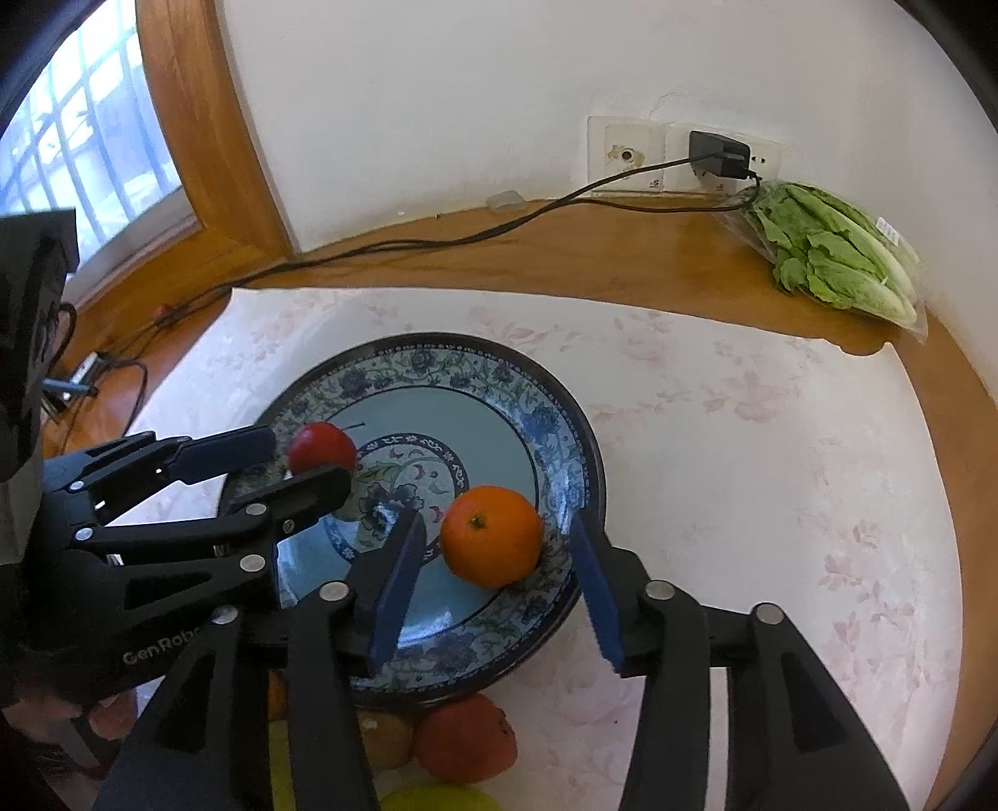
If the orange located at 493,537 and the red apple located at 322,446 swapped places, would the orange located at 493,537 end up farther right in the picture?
no

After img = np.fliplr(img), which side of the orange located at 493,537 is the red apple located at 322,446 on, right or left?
right

